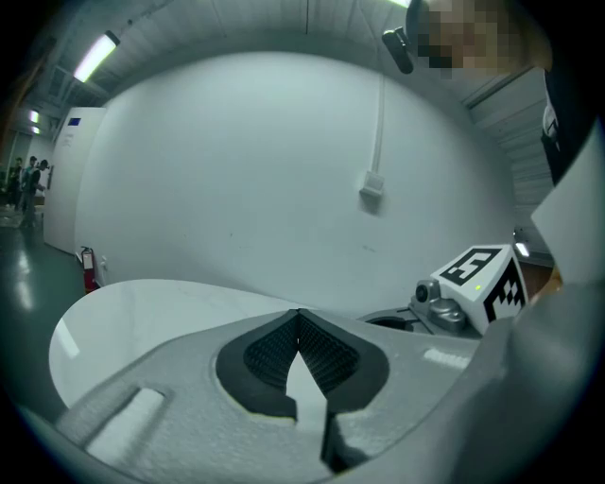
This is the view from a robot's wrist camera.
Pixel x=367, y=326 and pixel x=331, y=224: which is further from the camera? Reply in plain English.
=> It would be pixel x=331, y=224.
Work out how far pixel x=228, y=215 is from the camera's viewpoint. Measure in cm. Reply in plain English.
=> Roughly 57.1 centimetres from the viewpoint.
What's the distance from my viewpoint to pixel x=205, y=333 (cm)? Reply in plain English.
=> Around 6.1 centimetres.
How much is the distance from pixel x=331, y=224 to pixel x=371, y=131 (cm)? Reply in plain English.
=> The distance is about 50.5 centimetres.
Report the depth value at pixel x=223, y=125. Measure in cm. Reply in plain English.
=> I'd say 54.3 centimetres.
